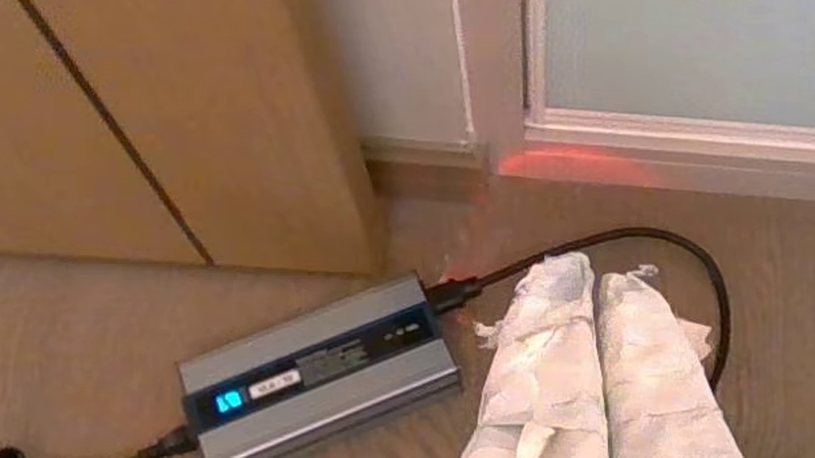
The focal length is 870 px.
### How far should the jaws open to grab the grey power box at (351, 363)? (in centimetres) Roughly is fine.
11 centimetres

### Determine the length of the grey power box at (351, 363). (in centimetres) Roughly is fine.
22 centimetres

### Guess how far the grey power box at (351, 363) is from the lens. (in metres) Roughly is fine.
0.73 metres

